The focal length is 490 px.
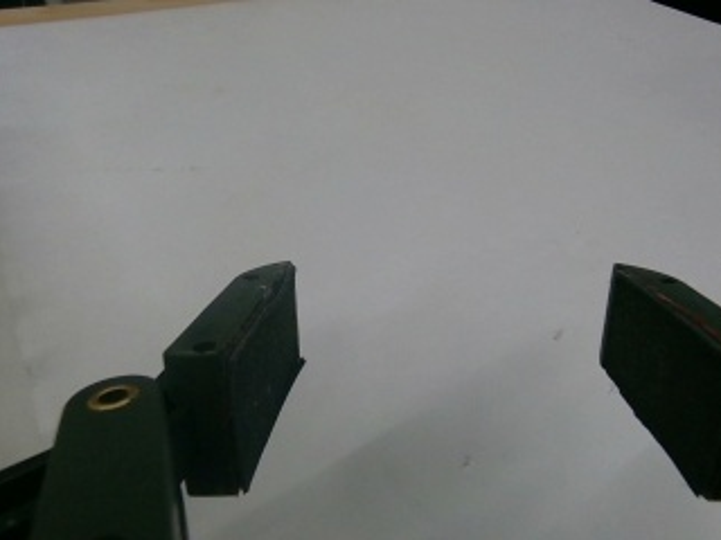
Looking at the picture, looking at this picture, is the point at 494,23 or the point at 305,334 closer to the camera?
the point at 305,334

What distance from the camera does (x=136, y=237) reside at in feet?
0.577

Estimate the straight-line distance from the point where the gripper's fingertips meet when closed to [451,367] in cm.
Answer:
3.7

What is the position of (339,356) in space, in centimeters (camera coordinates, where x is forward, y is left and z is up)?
(14.3, 0.6, -2.5)

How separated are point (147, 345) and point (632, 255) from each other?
170 millimetres

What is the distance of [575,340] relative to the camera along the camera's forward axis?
0.149m

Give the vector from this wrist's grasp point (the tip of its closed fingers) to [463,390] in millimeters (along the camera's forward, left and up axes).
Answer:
(24, -9, -26)

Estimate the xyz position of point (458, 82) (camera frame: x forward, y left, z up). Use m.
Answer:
(0.280, -0.057, 0.110)

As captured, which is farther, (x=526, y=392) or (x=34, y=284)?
(x=34, y=284)

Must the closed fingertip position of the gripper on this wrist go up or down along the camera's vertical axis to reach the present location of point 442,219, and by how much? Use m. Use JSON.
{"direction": "up", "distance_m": 0.027}

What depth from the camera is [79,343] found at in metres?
0.145

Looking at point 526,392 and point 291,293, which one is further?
point 526,392

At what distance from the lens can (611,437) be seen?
12.6cm

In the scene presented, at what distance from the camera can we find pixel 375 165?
0.703 ft

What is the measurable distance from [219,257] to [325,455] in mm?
80

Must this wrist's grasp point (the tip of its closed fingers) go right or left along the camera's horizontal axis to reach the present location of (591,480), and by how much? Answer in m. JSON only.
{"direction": "right", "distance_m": 0.038}

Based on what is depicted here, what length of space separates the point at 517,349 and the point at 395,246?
0.189 ft

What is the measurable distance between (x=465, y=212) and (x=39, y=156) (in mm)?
173

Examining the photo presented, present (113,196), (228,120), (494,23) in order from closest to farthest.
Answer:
(113,196) < (228,120) < (494,23)

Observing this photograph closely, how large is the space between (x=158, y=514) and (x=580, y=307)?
0.145 m

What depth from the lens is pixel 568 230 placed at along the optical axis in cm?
18.8

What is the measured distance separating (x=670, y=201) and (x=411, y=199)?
117 mm

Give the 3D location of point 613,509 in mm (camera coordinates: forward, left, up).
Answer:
(113, -62, -58)

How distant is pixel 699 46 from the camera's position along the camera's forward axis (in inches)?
13.92

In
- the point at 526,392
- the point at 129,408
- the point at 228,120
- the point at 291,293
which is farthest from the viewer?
the point at 228,120

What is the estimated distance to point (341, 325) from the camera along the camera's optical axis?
15.1 cm

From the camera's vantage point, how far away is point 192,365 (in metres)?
0.070
